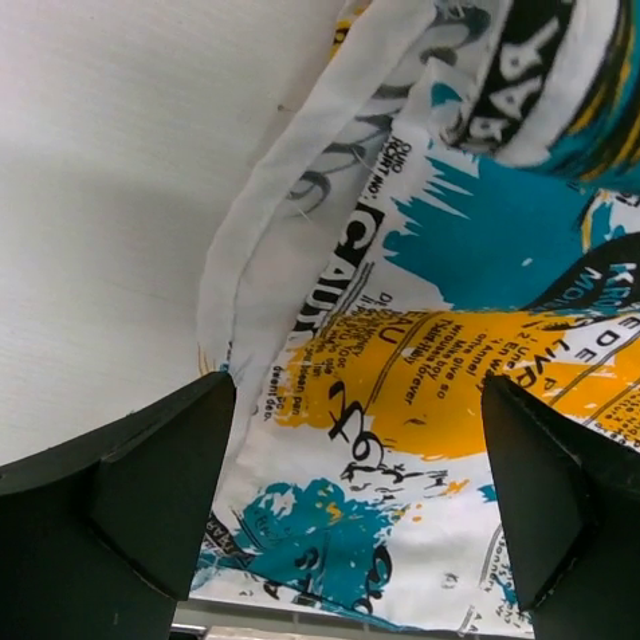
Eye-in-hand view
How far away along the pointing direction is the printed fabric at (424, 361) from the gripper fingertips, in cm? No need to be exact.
about 2 centimeters
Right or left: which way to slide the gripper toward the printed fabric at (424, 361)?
right
